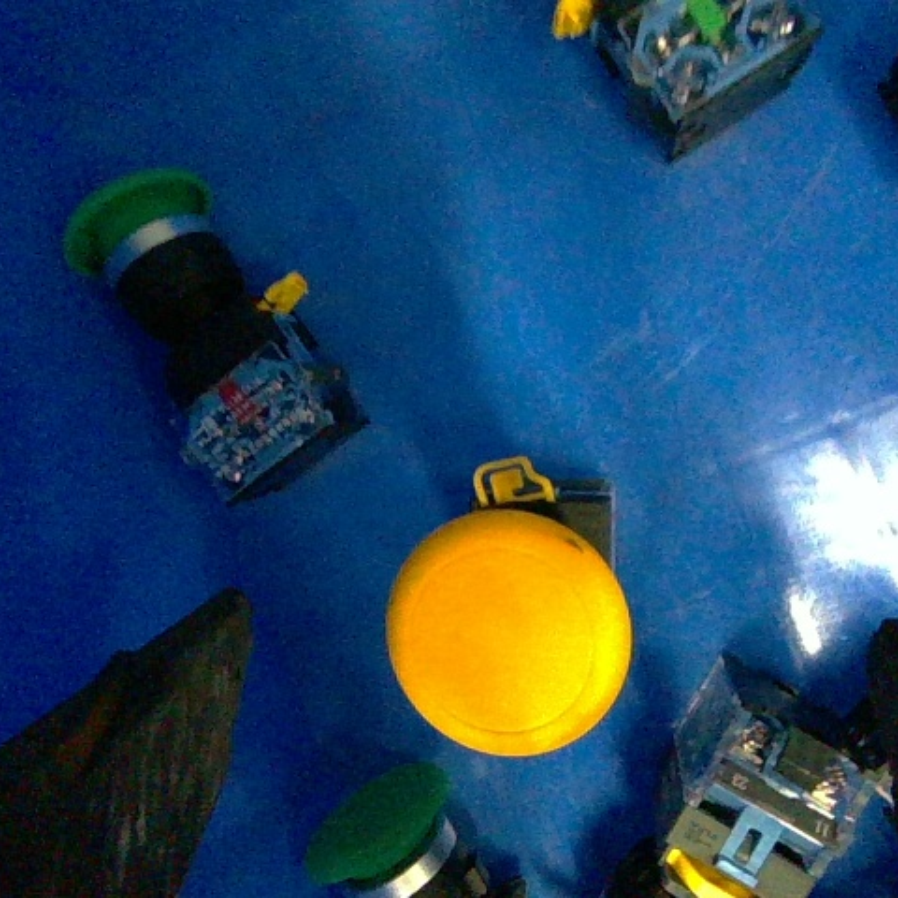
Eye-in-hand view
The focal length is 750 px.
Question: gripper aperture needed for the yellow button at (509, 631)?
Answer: roughly 3.7 cm

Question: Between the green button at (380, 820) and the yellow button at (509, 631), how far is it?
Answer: roughly 9.2 cm

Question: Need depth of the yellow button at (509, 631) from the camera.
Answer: roughly 10.8 cm

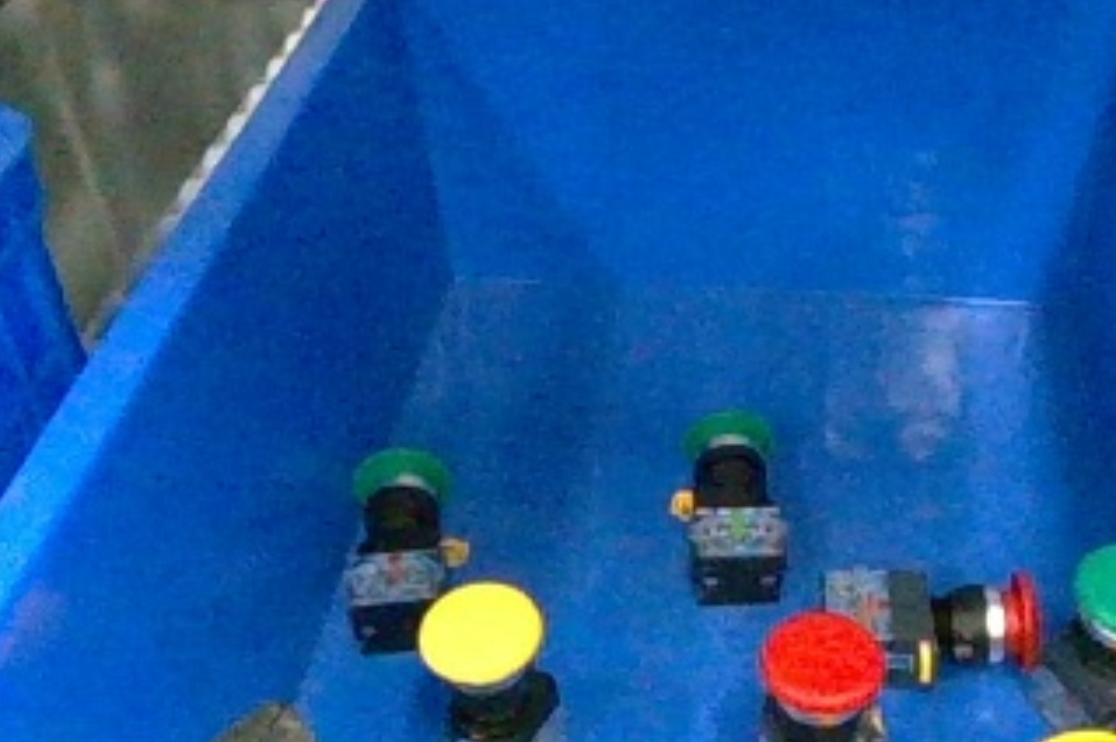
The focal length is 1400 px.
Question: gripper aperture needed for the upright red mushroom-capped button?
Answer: roughly 4.0 cm

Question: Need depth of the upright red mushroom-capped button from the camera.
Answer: roughly 43.8 cm

